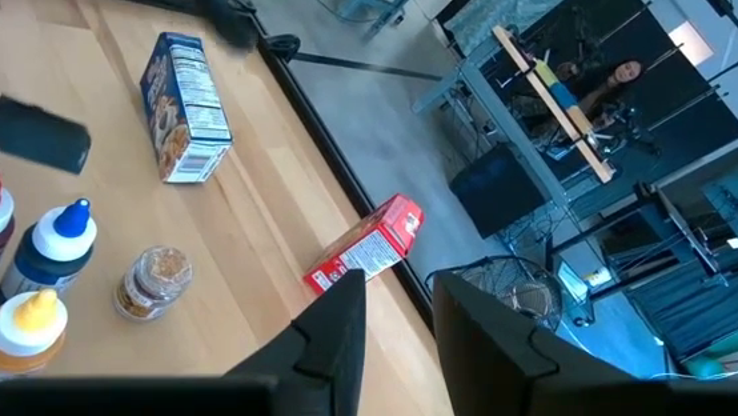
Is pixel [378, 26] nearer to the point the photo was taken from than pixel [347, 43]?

no

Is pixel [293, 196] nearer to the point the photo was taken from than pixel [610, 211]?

yes

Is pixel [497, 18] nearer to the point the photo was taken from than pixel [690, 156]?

no

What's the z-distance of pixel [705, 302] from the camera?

4.16 m

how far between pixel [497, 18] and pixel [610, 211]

1.84 m

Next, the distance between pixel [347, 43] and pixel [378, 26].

0.80 m

